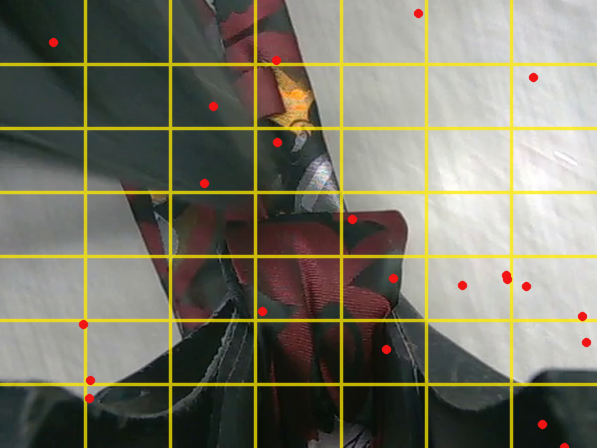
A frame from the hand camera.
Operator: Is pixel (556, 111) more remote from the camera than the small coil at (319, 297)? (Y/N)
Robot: Y
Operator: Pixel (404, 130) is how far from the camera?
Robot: roughly 15.7 cm
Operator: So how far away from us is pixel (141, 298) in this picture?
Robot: roughly 17.0 cm
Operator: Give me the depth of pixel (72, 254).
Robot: roughly 17.2 cm
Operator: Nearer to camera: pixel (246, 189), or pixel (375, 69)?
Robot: pixel (246, 189)
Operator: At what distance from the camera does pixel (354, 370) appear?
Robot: roughly 11.4 cm
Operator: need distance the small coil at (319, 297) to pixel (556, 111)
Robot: roughly 9.6 cm
